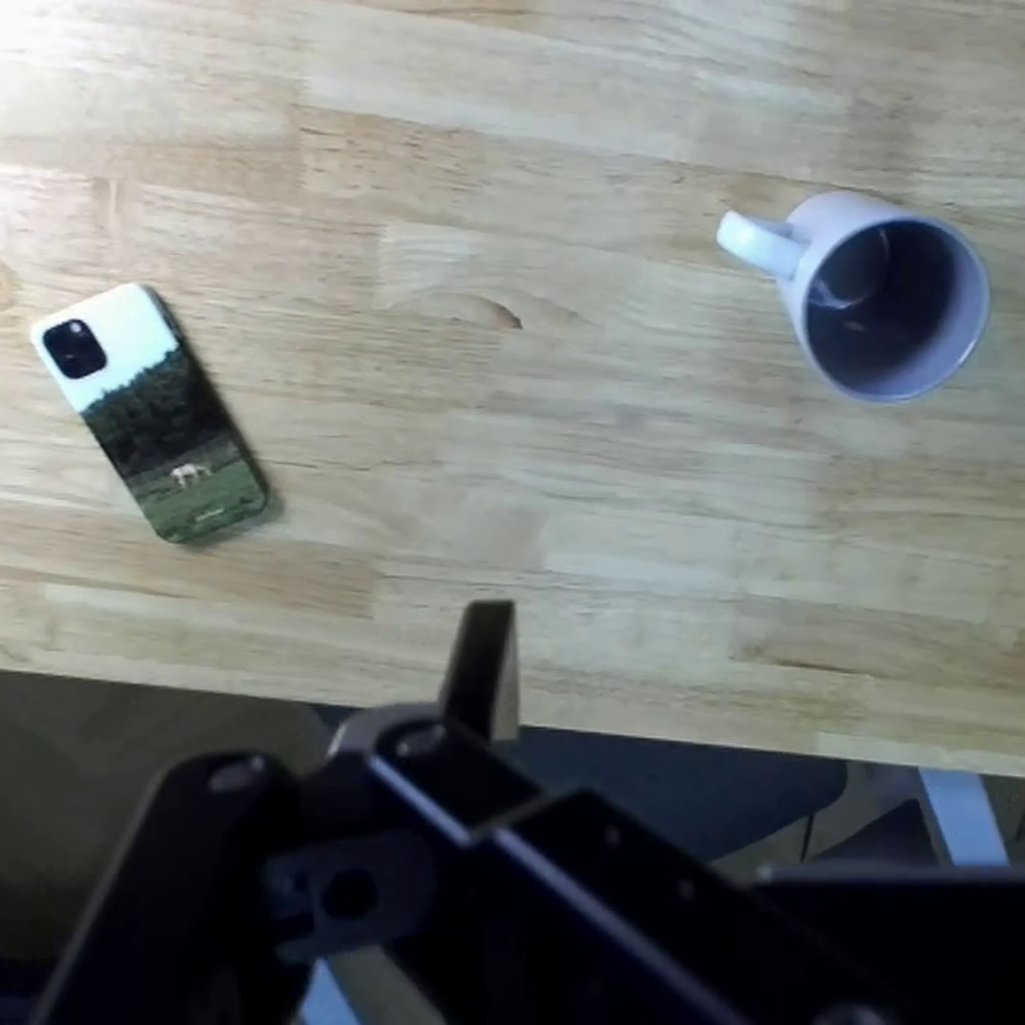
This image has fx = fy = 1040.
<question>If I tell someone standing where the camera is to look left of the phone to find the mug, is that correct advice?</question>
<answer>no</answer>
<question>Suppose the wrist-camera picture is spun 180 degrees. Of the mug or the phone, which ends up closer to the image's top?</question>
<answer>the phone</answer>
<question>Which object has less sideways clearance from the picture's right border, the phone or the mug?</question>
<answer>the mug</answer>
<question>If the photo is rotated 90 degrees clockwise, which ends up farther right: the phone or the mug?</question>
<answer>the mug</answer>
